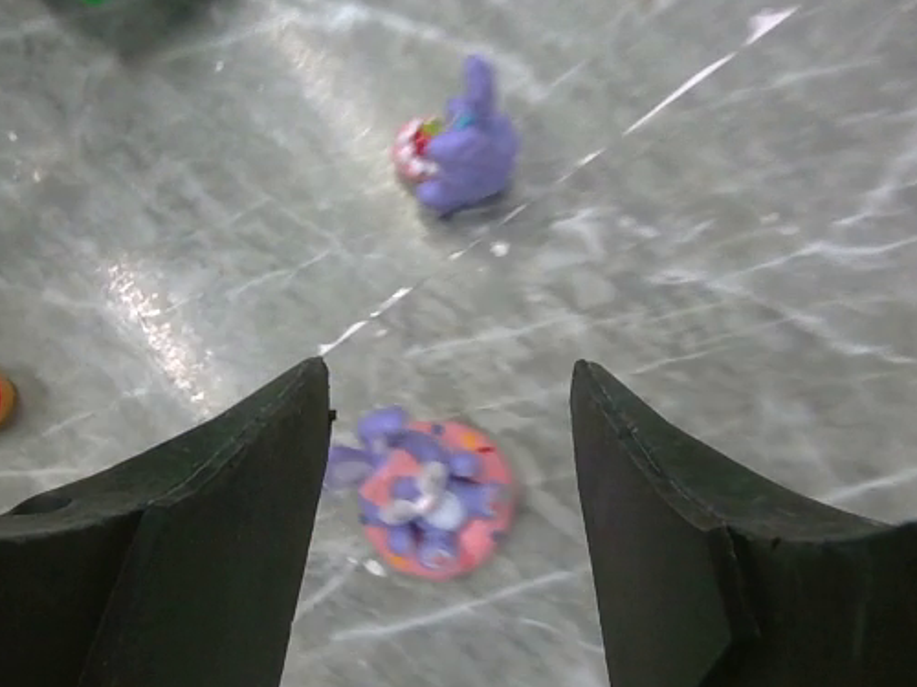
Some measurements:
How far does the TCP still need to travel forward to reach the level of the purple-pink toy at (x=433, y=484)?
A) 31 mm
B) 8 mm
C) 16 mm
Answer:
A) 31 mm
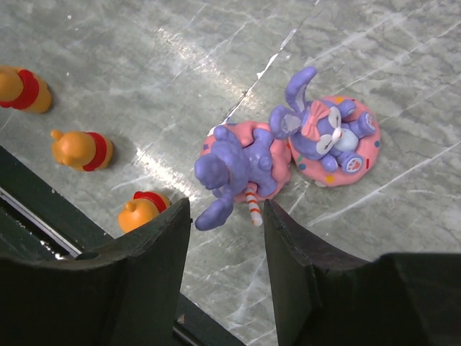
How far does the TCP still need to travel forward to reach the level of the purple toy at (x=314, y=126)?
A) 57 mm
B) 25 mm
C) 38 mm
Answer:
C) 38 mm
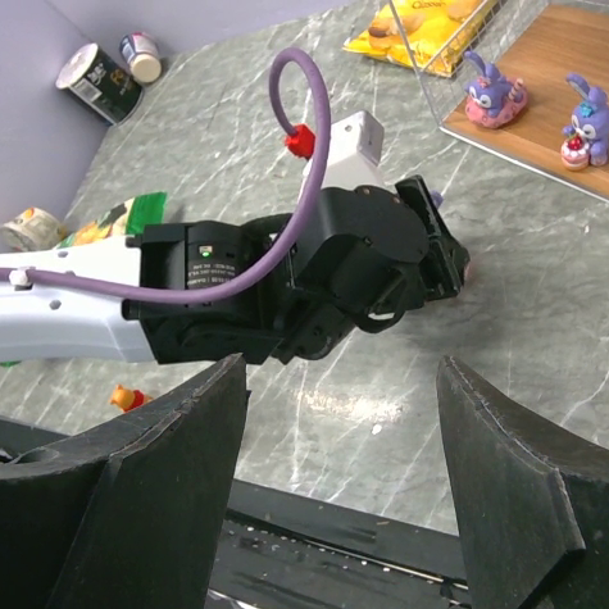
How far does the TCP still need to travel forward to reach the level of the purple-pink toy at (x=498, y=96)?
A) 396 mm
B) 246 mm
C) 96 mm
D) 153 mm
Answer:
A) 396 mm
